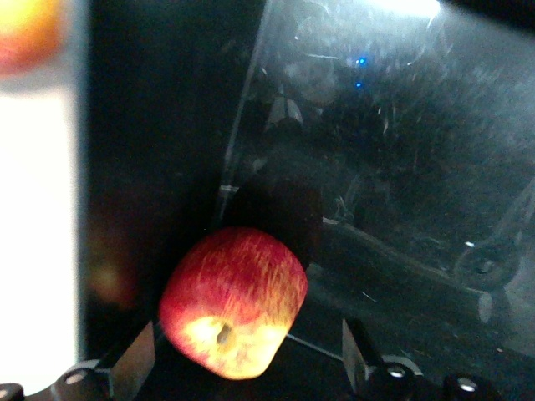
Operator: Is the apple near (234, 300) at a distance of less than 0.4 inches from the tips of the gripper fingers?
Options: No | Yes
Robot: No
